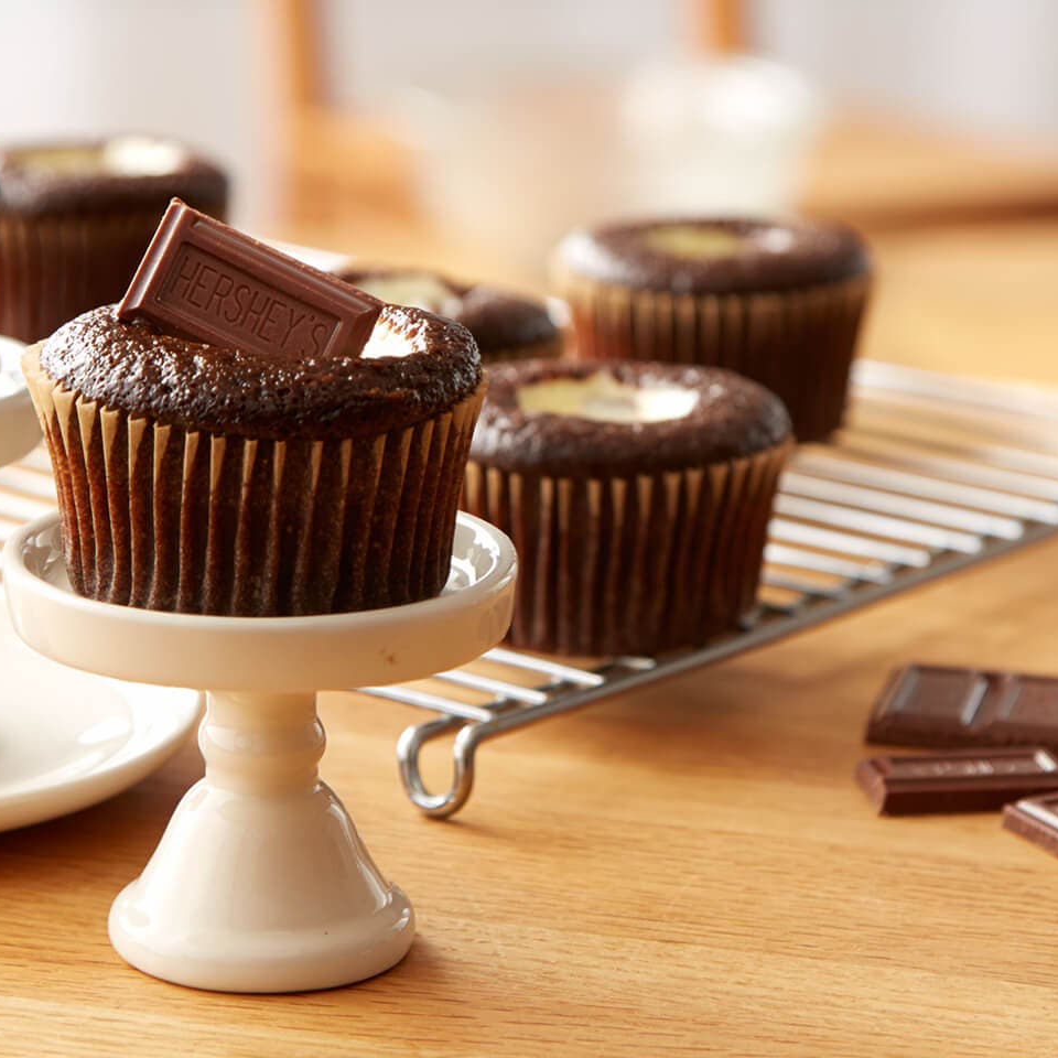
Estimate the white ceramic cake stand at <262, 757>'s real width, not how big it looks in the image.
7.4cm.
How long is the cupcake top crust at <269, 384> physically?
6.4cm.
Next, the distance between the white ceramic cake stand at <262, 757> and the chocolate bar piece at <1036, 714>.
18.0cm.
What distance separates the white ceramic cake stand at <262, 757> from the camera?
49.9cm.
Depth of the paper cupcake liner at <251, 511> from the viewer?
46.9cm.
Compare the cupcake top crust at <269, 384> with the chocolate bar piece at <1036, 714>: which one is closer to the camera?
The cupcake top crust.
